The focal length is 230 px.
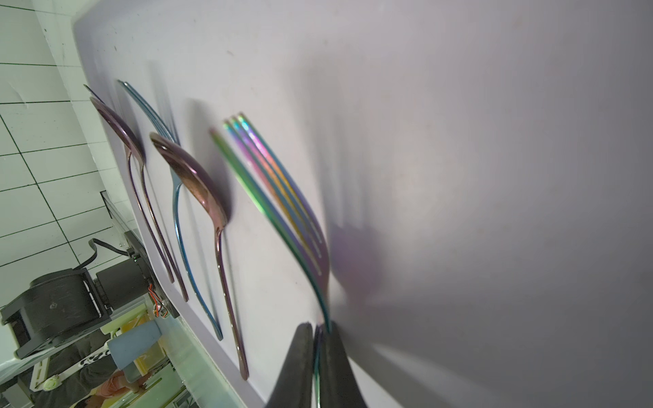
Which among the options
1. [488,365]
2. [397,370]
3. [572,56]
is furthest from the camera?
[397,370]

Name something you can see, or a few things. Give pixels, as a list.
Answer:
- rainbow fork (278, 184)

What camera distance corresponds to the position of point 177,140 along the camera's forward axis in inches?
4.94

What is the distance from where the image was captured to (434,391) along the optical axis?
0.07 metres

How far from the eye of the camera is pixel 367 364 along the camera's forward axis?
8.7 cm

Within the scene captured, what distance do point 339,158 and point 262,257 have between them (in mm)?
71

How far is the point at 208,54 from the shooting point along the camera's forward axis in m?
0.08

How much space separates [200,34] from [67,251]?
78.4 cm

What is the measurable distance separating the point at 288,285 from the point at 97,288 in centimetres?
38.9

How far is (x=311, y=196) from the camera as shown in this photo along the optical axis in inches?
2.92

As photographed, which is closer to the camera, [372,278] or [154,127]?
[372,278]

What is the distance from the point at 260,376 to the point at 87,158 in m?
0.68

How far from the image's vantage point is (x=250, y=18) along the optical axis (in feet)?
0.21

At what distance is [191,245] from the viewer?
0.605 feet

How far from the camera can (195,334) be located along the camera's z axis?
0.828 feet

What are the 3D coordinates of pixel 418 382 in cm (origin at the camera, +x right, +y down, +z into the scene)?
(3.2, 5.3, 7.3)

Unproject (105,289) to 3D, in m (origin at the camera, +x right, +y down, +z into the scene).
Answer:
(-0.317, 0.118, 0.336)
